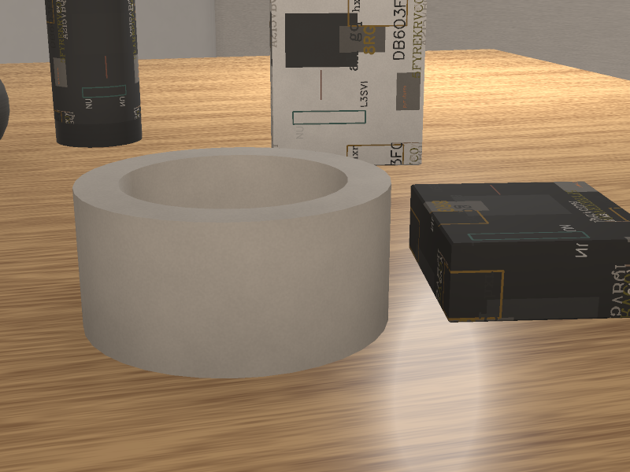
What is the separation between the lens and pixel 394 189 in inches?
19.64

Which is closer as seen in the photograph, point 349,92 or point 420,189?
point 420,189

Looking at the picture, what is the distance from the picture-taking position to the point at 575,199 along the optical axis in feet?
1.21

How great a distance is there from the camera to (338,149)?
0.55 metres

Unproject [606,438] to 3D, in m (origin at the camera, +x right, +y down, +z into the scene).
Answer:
(0.076, 0.053, 0.246)

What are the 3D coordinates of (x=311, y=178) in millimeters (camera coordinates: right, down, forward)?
(-1, -21, 345)

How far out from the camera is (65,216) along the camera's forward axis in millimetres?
448

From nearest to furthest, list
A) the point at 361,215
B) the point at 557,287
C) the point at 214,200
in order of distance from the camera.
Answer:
the point at 361,215, the point at 557,287, the point at 214,200

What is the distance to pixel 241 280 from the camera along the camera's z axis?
0.891ft

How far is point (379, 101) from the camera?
0.54 m

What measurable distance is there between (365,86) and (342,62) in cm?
1.9

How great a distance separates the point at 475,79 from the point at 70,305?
2.107ft

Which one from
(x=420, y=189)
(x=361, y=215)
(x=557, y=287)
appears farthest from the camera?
(x=420, y=189)

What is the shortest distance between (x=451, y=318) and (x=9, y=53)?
132.95 inches

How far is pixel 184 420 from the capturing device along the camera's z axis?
256 millimetres

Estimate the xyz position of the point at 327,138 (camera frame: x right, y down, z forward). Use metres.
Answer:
(0.007, -0.056, 0.544)

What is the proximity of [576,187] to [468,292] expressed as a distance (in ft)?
0.31

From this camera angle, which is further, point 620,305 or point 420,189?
point 420,189

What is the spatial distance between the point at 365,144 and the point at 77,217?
27.4cm

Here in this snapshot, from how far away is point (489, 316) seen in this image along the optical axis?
0.32 m

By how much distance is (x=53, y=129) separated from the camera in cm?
66.3
